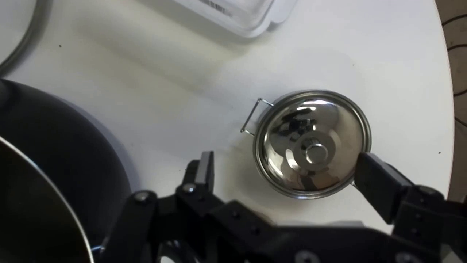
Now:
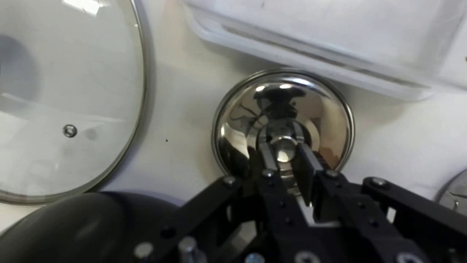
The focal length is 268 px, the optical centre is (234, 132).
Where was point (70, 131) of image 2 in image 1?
out of view
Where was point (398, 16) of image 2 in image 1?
out of view
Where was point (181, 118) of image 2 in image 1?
[75, 28]
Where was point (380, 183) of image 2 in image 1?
on the gripper
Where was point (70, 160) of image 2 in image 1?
out of view
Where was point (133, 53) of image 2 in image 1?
out of view
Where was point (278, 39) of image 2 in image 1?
out of view
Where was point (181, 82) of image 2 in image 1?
out of view
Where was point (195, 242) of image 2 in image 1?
on the gripper
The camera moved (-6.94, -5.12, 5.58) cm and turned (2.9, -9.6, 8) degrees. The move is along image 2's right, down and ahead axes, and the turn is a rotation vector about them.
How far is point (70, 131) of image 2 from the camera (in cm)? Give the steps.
In image 1: out of view, so can't triangulate
Depth by eye ≈ 22.5 cm
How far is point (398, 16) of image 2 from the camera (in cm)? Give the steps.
In image 1: out of view, so can't triangulate
Depth by eye ≈ 17.3 cm
